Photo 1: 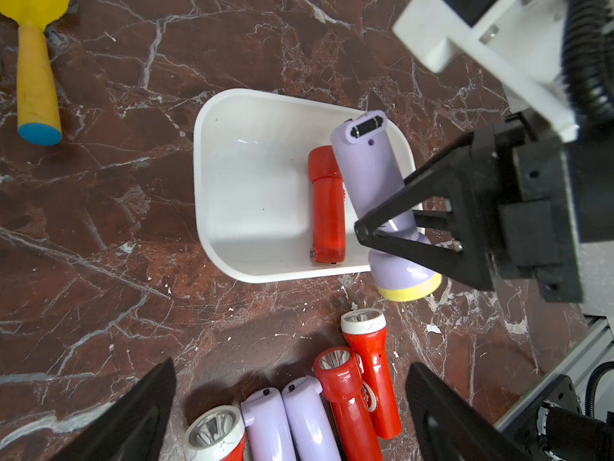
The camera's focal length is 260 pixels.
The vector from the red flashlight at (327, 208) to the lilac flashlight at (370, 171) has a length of 12.0 centimetres.
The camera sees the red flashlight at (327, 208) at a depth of 28.6 centimetres.
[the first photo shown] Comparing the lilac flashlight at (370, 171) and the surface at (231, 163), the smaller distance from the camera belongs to the lilac flashlight at (370, 171).
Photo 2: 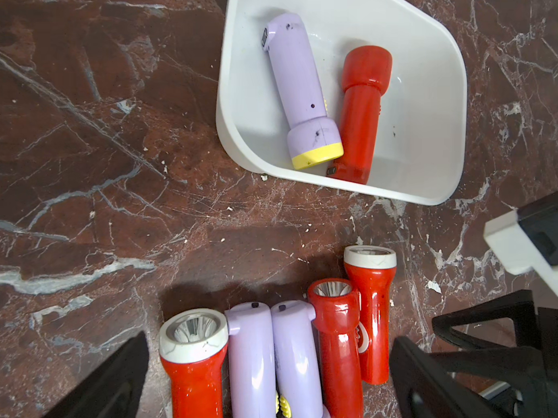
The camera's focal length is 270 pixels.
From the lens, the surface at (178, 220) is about 21.6 centimetres away.
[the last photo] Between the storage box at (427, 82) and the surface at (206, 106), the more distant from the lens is the storage box at (427, 82).
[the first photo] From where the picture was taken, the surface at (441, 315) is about 38.1 centimetres away.
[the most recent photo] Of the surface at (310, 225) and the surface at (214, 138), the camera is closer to the surface at (214, 138).
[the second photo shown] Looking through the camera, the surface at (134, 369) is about 8.7 centimetres away.
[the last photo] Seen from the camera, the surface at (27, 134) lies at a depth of 17.2 centimetres.
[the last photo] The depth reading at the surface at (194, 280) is 22.2 centimetres.
